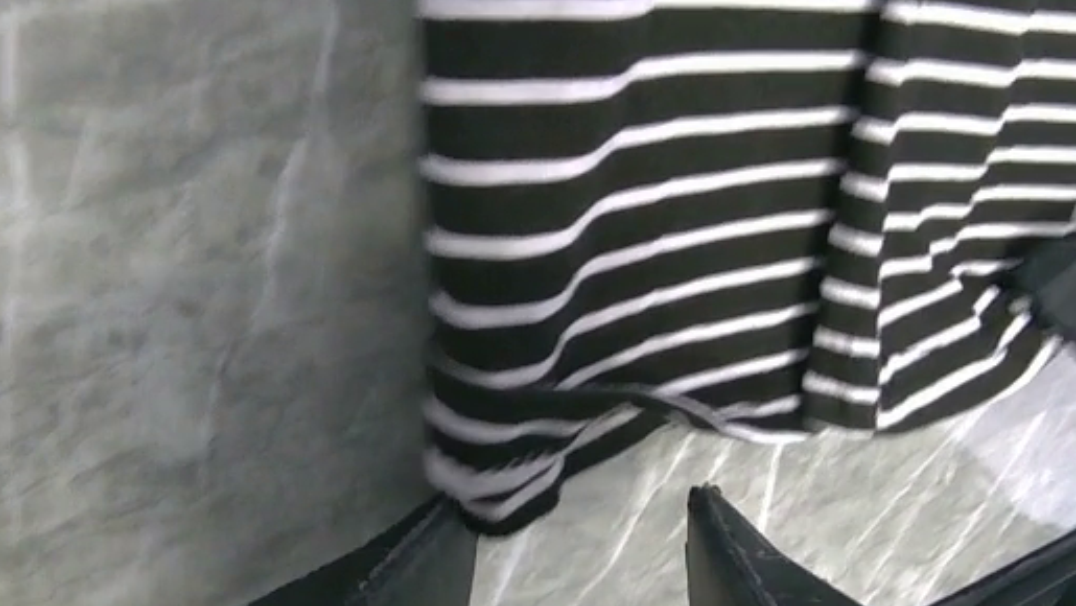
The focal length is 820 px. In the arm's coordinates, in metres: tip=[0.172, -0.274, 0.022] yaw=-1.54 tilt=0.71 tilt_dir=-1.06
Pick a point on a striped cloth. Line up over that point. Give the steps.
Striped cloth: at (753, 143)
Going straight down, the gripper lands at: (560, 487)
Gap right in the picture ≈ 0.040 m
Gap up in the picture ≈ 0.058 m
Picture right, in the arm's axes = (cos(yaw), sin(yaw)) = (cos(-1.54), sin(-1.54)) = (0.031, -1.000)
Picture up, in the arm's axes = (-sin(yaw), cos(yaw)) = (1.000, 0.031)
Move = gap right * picture right + gap up * picture up = 0.040 * (0.031, -1.000) + 0.058 * (1.000, 0.031) = (0.059, -0.038) m
New position = tip + move = (0.172, -0.274) + (0.059, -0.038) = (0.231, -0.312) m
Length of the move = sqrt(0.059^2 + (-0.038)^2) = 0.070 m
Lined up already (within 0.02 m)? 0.070 >= 0.02, so no
